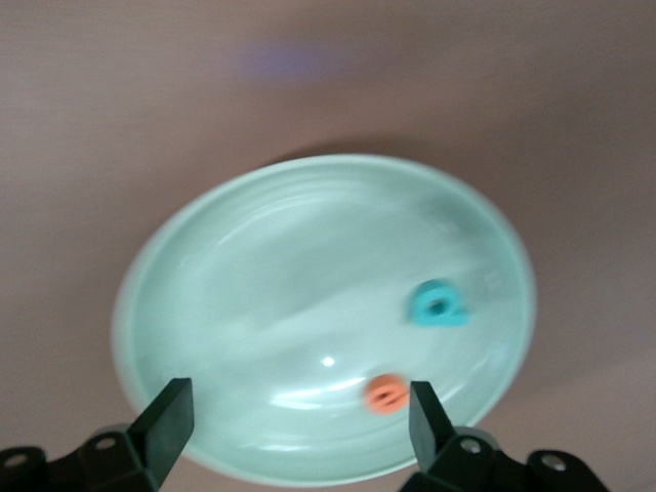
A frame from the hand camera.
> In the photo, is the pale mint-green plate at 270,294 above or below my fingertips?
above
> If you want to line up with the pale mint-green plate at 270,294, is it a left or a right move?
left
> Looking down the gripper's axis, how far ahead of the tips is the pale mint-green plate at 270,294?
about 39 mm
